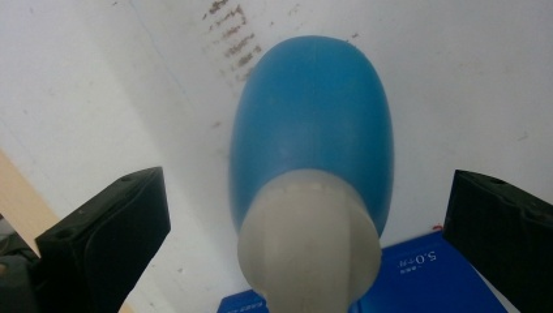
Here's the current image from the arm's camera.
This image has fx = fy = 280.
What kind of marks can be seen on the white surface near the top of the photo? There is a row of short, brownish smudges there.
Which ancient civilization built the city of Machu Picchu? Machu Picchu was built by the Inca.
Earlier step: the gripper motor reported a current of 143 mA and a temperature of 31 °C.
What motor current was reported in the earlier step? The reported motor current was 143 mA.
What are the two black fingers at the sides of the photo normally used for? They are normally used to grip and hold objects.
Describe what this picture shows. A rounded blue object with a pale whitish cap is on a scuffed white surface between two black gripper fingers, with a flat blue item with white printing near the bottom.
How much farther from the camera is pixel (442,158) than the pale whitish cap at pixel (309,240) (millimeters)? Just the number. 181
